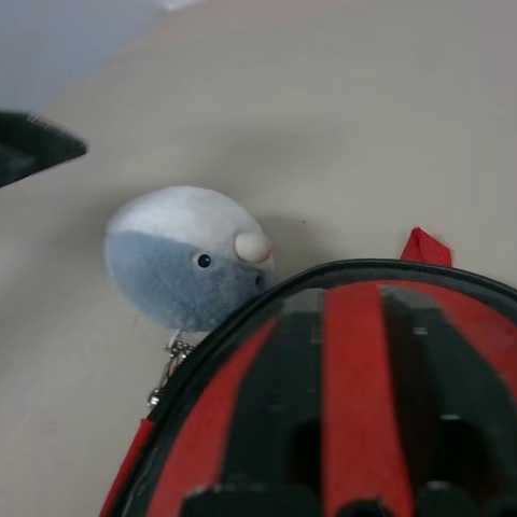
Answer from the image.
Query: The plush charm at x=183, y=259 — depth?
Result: The plush charm at x=183, y=259 sits about 17.5 cm away.
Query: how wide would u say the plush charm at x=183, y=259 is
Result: 6.4 cm, roughly.
